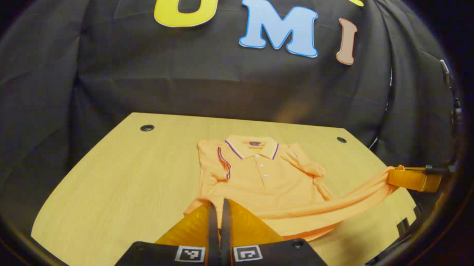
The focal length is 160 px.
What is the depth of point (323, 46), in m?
0.538
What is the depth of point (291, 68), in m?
0.619
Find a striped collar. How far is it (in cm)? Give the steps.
Position in the image: (237, 141)
Endpoints: (229, 146), (278, 149)
Span in the image = sqrt((278 - 229)^2 + (149 - 146)^2) = 49 px
Actual span ≈ 16.3 cm
Distance = focal length * actual span / span in the image = 160 * 16.3 / 49 = 53.2 cm
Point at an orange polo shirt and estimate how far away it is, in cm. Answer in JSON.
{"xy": [258, 172], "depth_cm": 42.1}
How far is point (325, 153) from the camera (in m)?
0.505
